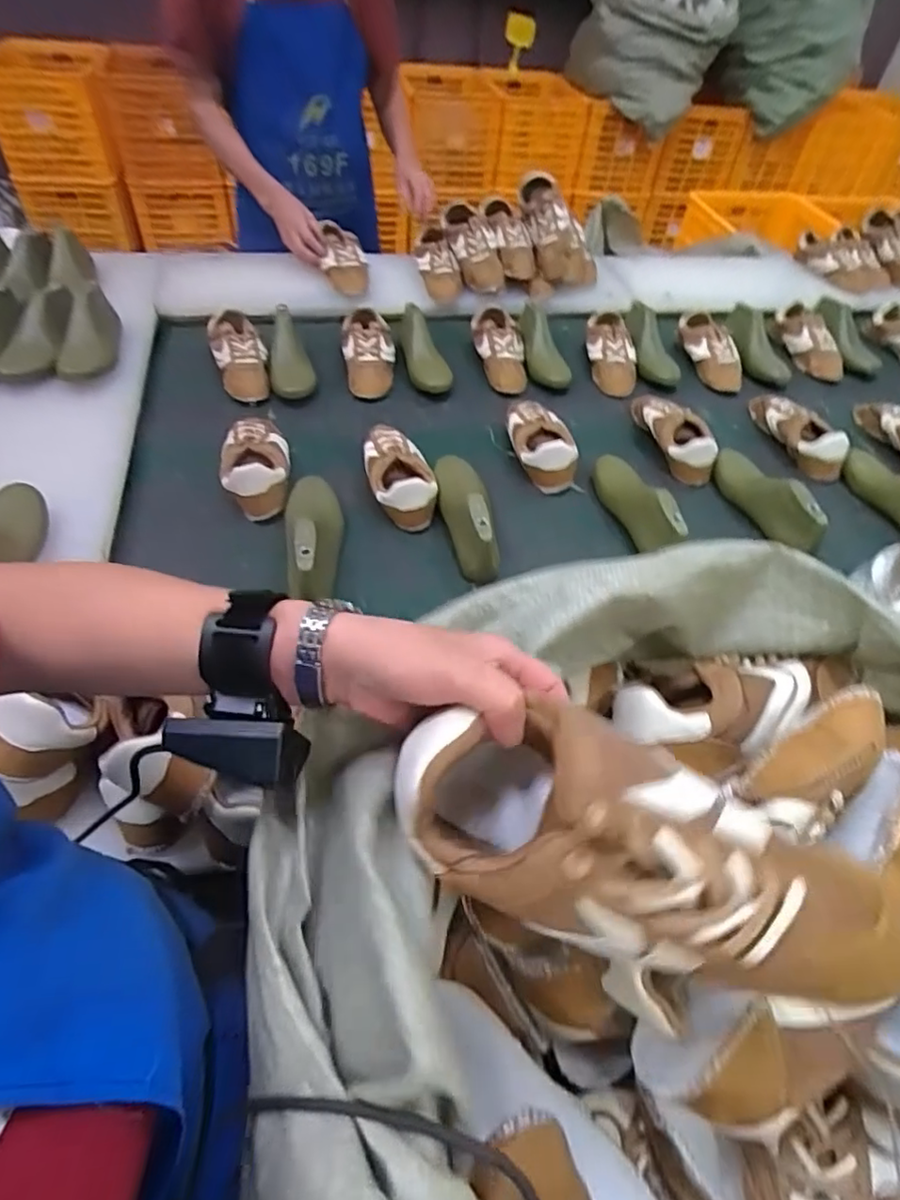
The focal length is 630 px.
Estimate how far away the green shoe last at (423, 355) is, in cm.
118.5
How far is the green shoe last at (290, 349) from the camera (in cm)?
111.5
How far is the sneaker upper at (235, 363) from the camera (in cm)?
111.5
